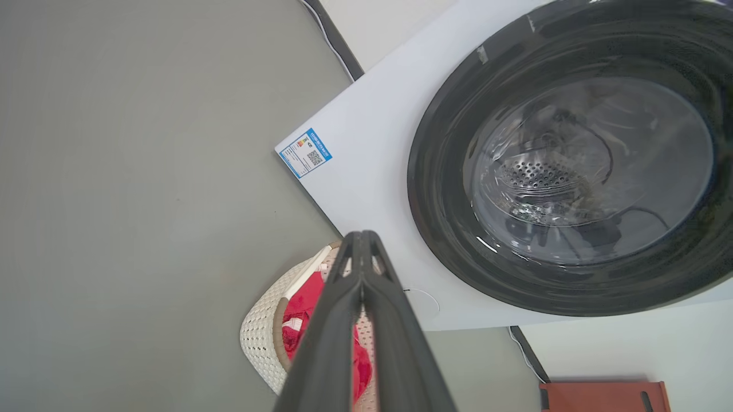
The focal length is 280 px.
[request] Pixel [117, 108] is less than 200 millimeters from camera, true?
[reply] No.
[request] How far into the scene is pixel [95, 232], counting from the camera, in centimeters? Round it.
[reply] Pixel [95, 232] sits about 34 centimeters away.
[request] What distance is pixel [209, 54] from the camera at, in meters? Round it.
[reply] I'd estimate 0.54 meters.
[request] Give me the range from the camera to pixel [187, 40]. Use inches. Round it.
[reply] It's about 20 inches away.
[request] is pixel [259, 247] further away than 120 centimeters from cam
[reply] No.
